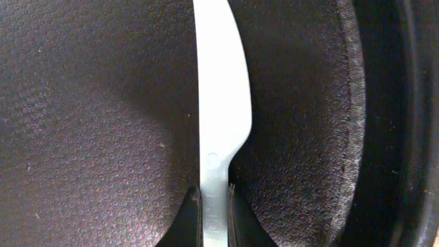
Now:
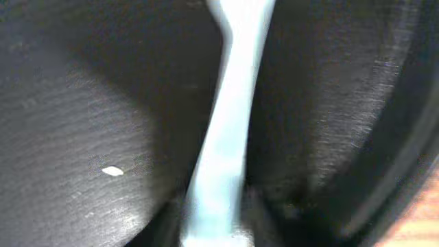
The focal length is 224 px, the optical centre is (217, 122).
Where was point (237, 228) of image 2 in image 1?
out of view
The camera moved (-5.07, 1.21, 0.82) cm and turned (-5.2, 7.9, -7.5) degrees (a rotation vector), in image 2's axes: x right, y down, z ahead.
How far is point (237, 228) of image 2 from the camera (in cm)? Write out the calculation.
Same point in image 1: out of view, so can't triangulate
Depth ≈ 9.6 cm
